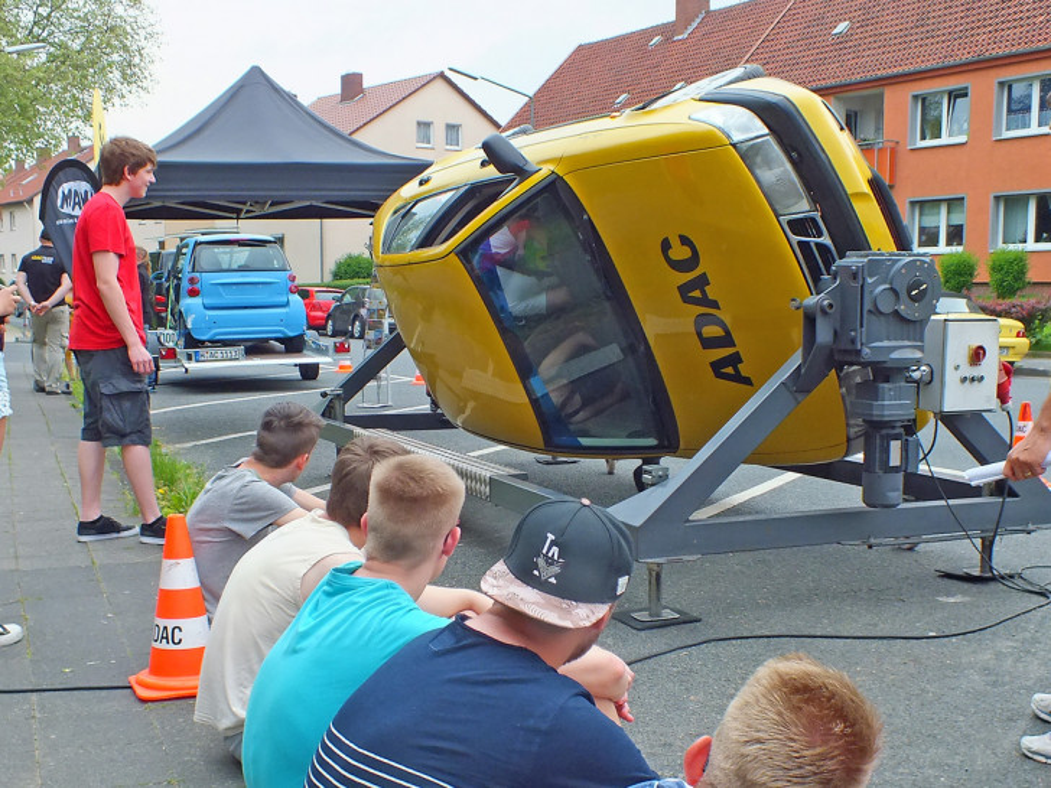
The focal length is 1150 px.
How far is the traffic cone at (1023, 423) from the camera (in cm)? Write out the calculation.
Endpoints: (1025, 401), (1016, 445)
Actual size ≈ 29.7 cm
Apparent size = √((1025 − 1016)² + (445 − 401)²) = 45 px
Depth = focal length × actual size / apparent size = 1150 × 29.7 / 45 = 759.0 cm
